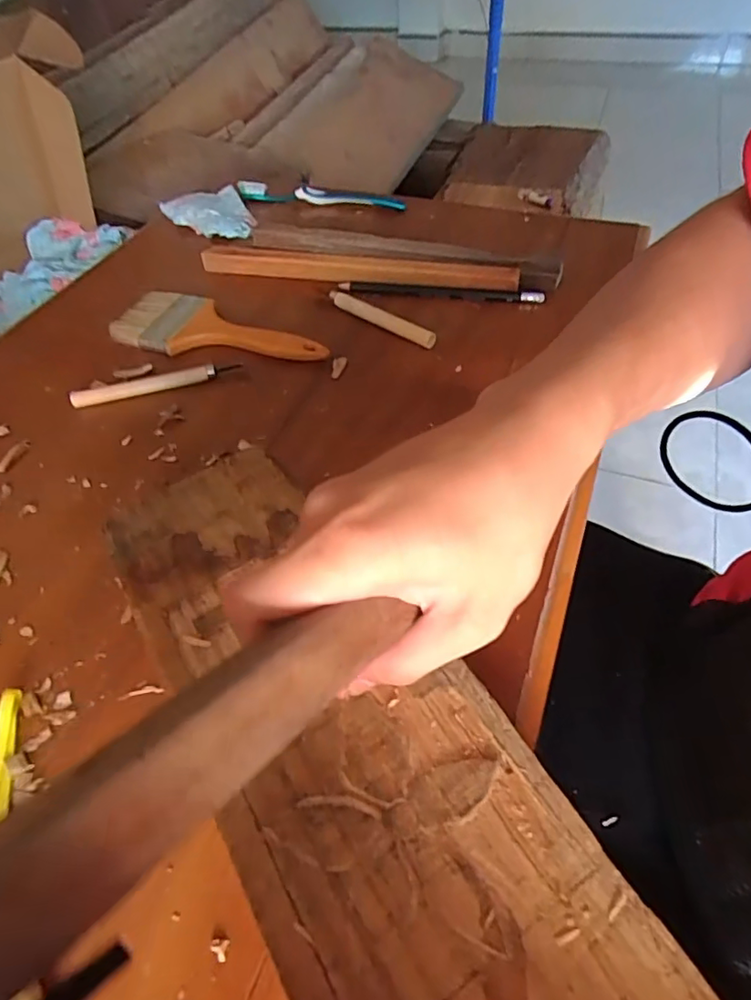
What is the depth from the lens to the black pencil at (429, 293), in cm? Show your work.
Edges: (337, 288), (546, 298)
Actual span across the line of sight ≈ 18.0 cm
Apparent span = √((546 − 337)² + (298 − 288)²) = 209 px
Focal length ≈ 540 px
Distance = focal length × actual span / apparent span = 540 × 18.0 / 209 = 46.5 cm
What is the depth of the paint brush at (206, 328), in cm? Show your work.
Edges: (109, 324), (329, 355)
Actual span across the line of sight ≈ 18.2 cm
Apparent span = √((329 − 109)² + (355 − 324)²) = 222 px
Distance = focal length × actual span / apparent span = 540 × 18.2 / 222 = 44.3 cm
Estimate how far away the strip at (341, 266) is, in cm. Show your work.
Edges: (201, 258), (518, 282)
Actual span across the line of sight ≈ 28.4 cm
Apparent span = √((518 − 201)² + (282 − 258)²) = 318 px
Distance = focal length × actual span / apparent span = 540 × 28.4 / 318 = 48.2 cm
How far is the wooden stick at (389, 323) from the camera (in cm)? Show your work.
Edges: (329, 295), (435, 343)
Actual span across the line of sight ≈ 9.5 cm
Apparent span = √((435 − 329)² + (343 − 295)²) = 116 px
Distance = focal length × actual span / apparent span = 540 × 9.5 / 116 = 44.2 cm
